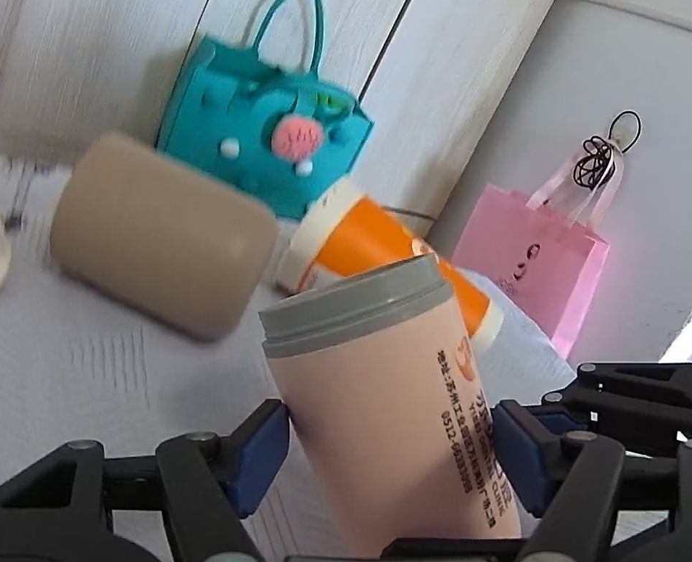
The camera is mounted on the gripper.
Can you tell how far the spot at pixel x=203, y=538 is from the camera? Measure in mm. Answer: 68 millimetres or so.
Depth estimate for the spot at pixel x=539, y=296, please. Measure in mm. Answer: Its depth is about 927 millimetres.
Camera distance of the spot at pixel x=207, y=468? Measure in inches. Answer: The spot at pixel x=207, y=468 sits about 3.6 inches away.
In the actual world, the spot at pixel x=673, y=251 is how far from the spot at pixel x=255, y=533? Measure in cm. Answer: 84.7 centimetres or so.
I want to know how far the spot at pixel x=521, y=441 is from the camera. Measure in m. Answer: It's about 0.118 metres away.
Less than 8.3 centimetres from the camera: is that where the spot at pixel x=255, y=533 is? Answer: no
